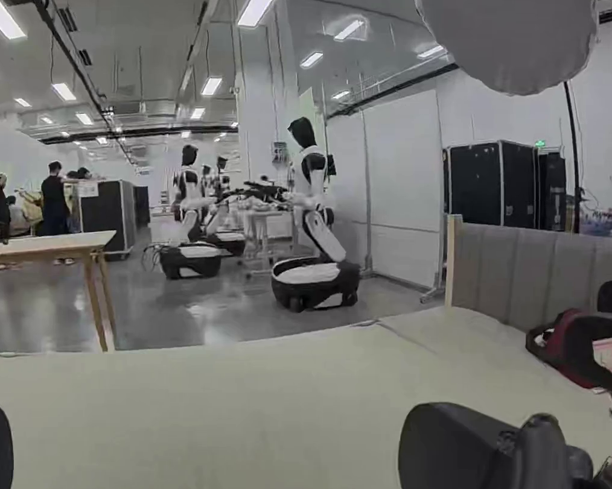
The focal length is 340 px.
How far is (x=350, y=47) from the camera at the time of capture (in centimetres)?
796.1

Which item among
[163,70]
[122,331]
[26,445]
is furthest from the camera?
[163,70]

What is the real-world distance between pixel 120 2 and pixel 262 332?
664.0 centimetres

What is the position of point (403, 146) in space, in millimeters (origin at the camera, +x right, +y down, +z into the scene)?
(948, -898, 3120)

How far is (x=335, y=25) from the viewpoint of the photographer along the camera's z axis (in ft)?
23.066

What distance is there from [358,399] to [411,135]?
2.738m

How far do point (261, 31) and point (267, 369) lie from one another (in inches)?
251.89

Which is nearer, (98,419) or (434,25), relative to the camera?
(98,419)

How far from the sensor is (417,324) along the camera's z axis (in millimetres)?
1250

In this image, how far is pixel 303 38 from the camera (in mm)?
7204

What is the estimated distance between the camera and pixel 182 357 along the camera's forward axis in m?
0.971

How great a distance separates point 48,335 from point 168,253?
1.723 meters

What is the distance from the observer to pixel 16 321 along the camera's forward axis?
211.5 centimetres

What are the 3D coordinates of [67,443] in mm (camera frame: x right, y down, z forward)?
(-456, 426, 505)

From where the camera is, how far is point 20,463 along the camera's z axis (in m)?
0.402

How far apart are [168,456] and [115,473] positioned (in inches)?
4.25

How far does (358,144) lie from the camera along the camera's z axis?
12.135ft

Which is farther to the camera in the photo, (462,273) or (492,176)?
(492,176)

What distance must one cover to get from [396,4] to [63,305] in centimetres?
820.0

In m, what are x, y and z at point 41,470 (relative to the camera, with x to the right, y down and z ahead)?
(-0.450, 0.438, 0.407)

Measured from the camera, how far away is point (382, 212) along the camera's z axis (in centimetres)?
348.6

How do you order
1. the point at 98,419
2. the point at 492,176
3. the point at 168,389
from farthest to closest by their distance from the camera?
the point at 492,176 > the point at 168,389 > the point at 98,419

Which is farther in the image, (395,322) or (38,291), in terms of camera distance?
(38,291)
